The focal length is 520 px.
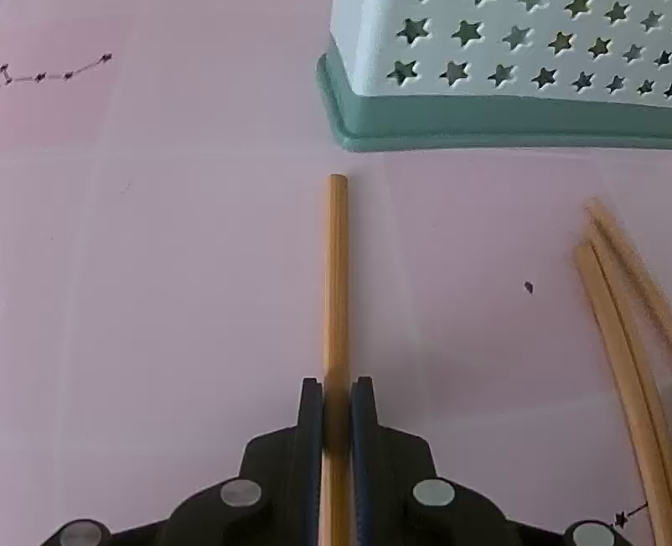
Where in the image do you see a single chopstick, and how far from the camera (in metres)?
(337,281), 0.145 metres

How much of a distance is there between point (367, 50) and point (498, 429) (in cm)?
11.5

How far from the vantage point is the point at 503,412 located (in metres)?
0.133

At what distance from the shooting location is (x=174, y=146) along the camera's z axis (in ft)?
0.551

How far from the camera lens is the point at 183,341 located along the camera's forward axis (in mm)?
133

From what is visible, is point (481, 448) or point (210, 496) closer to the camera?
point (210, 496)

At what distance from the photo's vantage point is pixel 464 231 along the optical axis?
0.164m

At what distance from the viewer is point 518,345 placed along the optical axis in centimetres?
14.4

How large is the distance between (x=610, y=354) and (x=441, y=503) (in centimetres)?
9.9

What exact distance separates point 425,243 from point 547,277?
4.3 cm

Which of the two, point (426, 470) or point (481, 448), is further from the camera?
point (481, 448)

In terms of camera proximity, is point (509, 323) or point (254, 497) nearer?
point (254, 497)

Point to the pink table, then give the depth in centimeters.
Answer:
(168, 238), 14.8 centimeters

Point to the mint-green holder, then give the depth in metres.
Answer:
[545, 12], 0.137 metres

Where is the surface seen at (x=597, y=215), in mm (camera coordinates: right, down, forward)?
(98, -21, 175)

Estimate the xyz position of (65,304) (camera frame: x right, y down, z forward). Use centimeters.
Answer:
(-7.7, 0.9, 13.3)

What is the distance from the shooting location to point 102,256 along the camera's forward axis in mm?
143

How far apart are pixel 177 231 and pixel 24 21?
0.168 metres

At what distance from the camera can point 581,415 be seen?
13.4 centimetres

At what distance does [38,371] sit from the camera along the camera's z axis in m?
0.122
